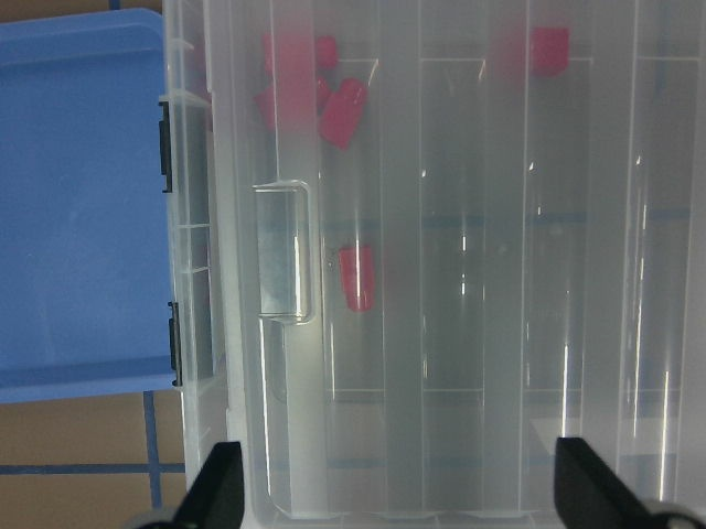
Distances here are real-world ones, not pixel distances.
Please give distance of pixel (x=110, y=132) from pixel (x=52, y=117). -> 5.5 centimetres.
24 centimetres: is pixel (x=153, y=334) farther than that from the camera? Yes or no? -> Yes.
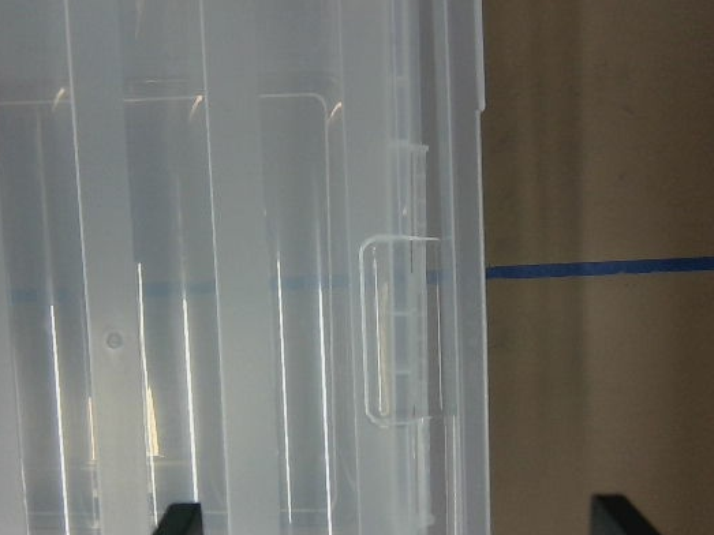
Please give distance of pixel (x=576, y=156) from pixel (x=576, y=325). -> 12.4 centimetres.
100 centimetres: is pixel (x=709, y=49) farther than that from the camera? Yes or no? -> No.
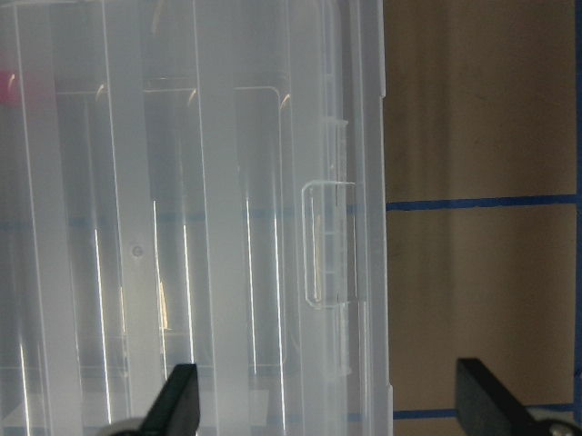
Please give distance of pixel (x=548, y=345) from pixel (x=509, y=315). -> 5.8 centimetres.
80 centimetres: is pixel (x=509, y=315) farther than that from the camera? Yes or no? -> No.
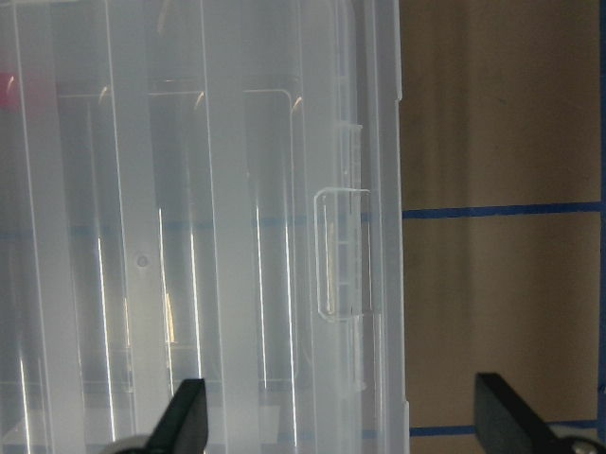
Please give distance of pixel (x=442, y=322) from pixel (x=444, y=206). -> 12.4 centimetres.
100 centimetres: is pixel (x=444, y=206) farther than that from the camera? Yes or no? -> No.
